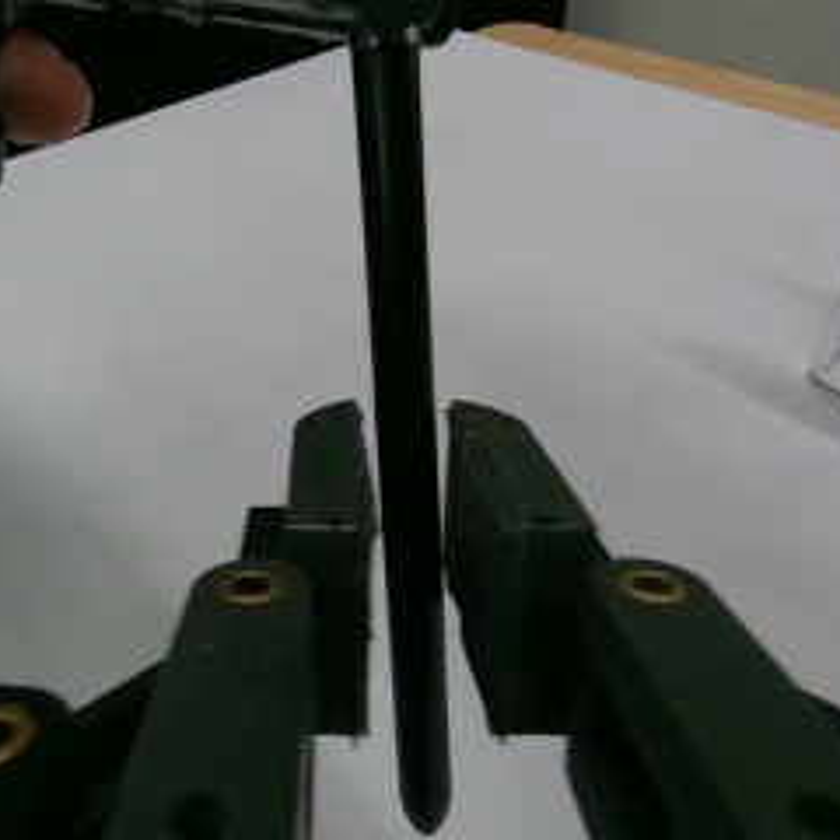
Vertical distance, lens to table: 17.6 cm
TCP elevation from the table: 9.4 cm
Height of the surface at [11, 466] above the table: 0.0 cm
